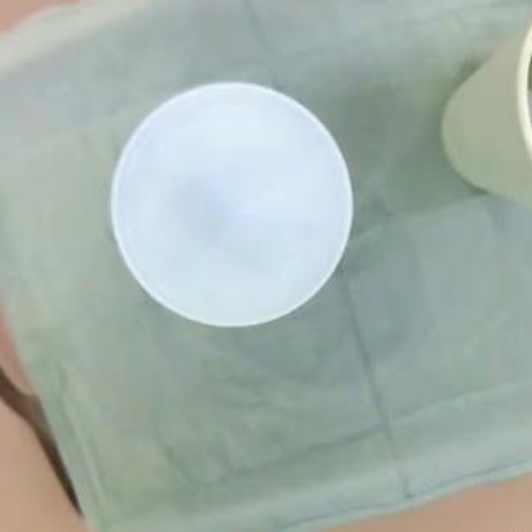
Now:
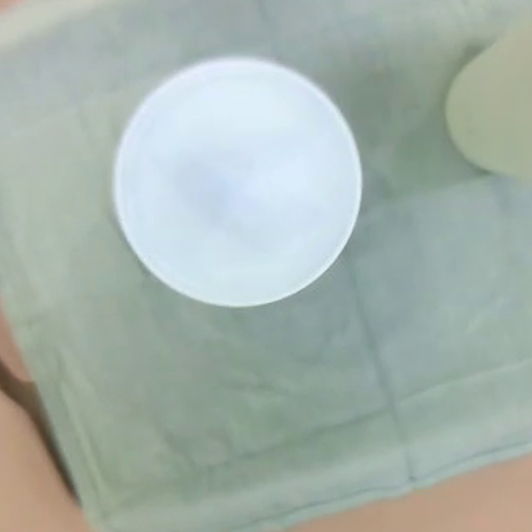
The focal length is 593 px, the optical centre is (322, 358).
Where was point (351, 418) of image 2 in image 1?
[346, 435]
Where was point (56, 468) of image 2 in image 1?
[58, 479]
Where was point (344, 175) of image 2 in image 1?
[336, 197]
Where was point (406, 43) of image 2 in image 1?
[402, 63]
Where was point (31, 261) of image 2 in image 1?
[35, 277]
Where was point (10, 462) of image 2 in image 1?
[14, 472]
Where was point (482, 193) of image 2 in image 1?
[478, 213]
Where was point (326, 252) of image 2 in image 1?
[317, 274]
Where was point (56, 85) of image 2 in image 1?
[58, 107]
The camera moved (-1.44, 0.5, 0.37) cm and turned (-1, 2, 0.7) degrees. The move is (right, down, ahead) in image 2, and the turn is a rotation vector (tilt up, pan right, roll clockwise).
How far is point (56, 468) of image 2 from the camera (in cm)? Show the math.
Match in image 1: (58, 479)
Lens distortion: too large to triangulate
Depth ≈ 34.3 cm
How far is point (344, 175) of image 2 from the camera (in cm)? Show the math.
Match in image 1: (336, 197)
Lens distortion: small
With the camera's turn undone = (336, 197) rotated by (1, -2, -0.7) degrees = (313, 186)
Shift in x = 313 - 344 = -31 px
Pixels from centre = 313 - 322 = -9 px
Depth = (focal length * move right - pixels from centre * move ahead) / shift = (593 * (-1.44) - (-9) * 0.37) / (-31) = (-853.92 - (-3.33)) / (-31) = -850.59 / (-31) = 27.4 cm
